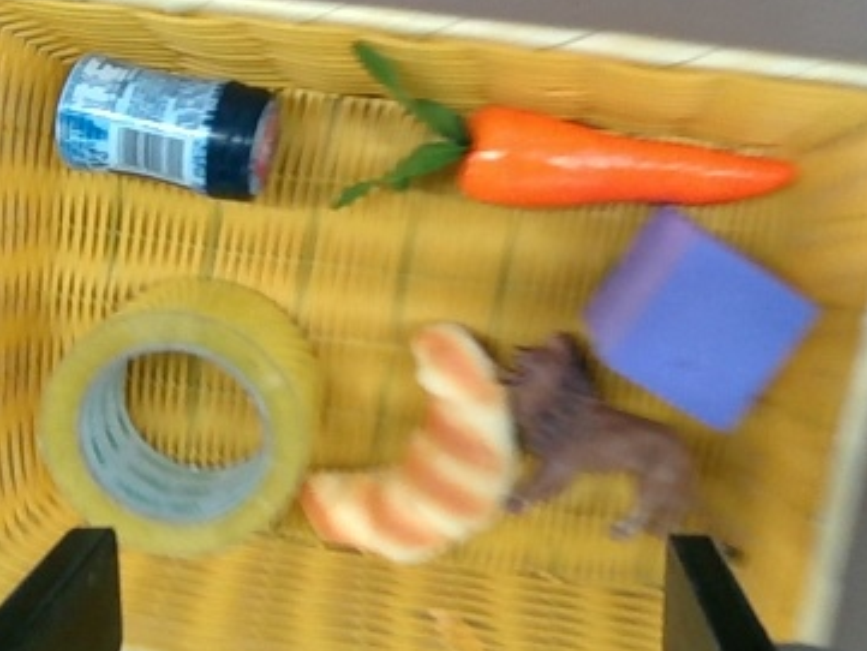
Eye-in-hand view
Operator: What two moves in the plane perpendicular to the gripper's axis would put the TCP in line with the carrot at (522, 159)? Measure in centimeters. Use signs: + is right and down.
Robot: +3.7, -5.8
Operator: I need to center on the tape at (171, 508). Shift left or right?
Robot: left
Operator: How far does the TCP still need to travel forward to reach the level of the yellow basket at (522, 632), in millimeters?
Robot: 241
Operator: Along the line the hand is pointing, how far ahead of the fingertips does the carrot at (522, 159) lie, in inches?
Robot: 8.7
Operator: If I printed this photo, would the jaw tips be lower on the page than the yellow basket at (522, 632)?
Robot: Nope.
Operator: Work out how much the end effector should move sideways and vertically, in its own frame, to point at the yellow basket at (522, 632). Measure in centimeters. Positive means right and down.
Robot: +4.0, +15.8
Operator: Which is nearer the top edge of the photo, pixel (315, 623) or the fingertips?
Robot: The fingertips.
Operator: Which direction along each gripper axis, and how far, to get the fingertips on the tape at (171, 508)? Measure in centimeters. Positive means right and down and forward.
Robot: -11.4, +9.5, +23.3
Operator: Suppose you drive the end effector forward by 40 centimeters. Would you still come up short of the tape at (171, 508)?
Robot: Nope.
